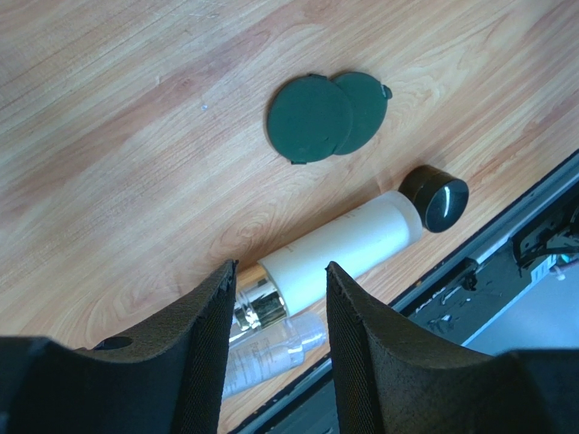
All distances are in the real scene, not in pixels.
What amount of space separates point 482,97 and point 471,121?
19 mm

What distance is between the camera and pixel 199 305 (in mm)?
99

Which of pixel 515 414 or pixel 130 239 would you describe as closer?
pixel 515 414

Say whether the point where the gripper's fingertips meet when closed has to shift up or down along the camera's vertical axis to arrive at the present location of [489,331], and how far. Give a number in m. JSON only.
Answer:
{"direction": "down", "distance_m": 0.124}

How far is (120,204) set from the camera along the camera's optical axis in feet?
0.687

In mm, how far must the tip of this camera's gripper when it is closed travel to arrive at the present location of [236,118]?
107

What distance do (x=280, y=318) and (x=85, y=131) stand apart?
154 mm

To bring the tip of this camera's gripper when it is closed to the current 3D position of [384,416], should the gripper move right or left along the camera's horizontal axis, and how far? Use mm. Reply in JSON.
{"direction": "right", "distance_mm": 19}

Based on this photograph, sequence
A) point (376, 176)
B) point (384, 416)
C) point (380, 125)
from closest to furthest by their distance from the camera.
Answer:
point (384, 416) → point (380, 125) → point (376, 176)

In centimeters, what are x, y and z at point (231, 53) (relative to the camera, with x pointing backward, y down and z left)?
(-20.3, -8.5, 3.0)

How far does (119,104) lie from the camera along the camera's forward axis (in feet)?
0.617

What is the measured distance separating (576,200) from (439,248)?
19.2cm

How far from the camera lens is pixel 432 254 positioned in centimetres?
37.2

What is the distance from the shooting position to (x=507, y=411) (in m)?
0.035

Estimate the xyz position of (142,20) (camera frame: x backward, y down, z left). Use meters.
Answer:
(-0.178, -0.091, 0.068)

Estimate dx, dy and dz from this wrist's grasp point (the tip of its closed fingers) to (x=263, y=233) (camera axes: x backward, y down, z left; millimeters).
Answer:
(-115, -9, 14)

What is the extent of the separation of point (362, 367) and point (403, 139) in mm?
239

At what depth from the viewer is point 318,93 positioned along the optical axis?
22.8cm

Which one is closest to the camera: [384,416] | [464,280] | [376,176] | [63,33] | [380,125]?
[384,416]

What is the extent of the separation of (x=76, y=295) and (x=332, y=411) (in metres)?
0.297

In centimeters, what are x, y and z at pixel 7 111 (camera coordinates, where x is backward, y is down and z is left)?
(-16.8, -4.6, 12.4)

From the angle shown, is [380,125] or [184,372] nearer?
[184,372]

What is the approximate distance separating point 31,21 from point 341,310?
16.9cm

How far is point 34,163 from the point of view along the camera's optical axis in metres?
0.181

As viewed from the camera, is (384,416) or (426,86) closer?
(384,416)

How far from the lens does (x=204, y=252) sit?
0.815ft

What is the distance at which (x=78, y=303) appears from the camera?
22.2 centimetres
